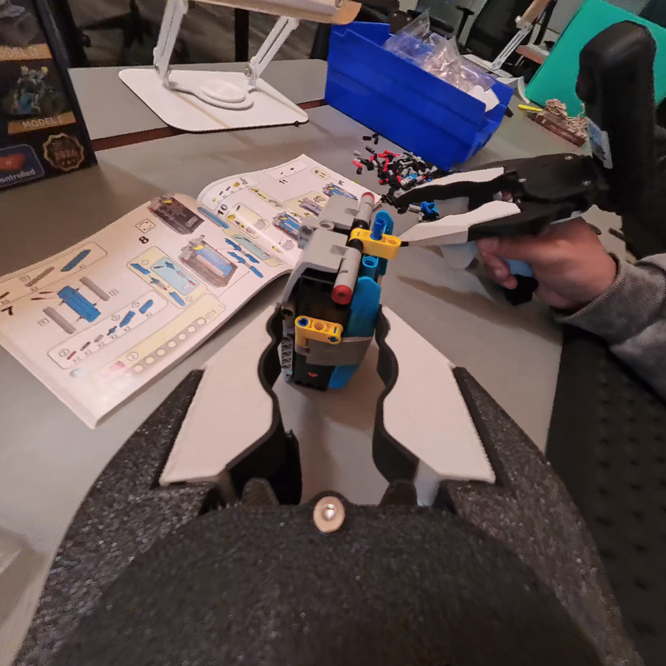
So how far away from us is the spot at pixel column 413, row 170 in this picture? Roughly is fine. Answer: Somewhere near 0.44 m.
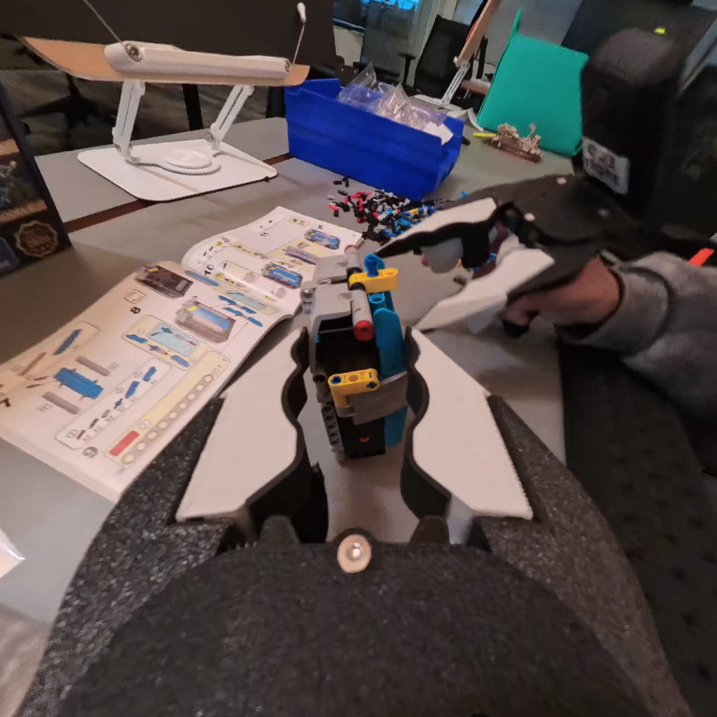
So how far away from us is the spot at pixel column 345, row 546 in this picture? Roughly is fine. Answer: Somewhere near 0.05 m.
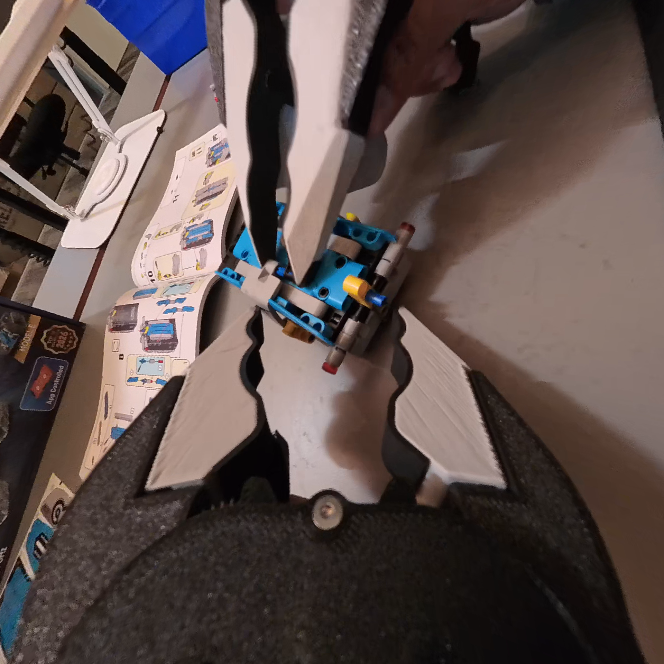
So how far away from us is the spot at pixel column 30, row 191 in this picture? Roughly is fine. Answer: Somewhere near 0.35 m.
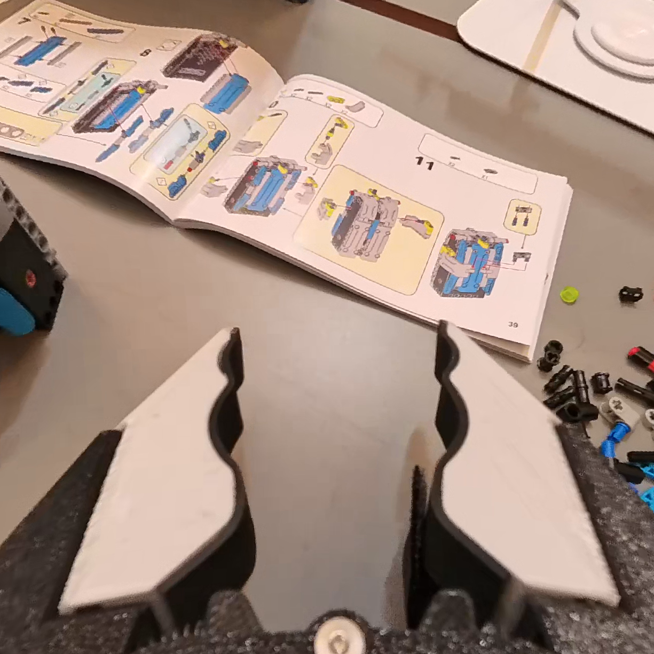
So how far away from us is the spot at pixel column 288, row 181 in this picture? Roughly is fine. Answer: Somewhere near 0.23 m.
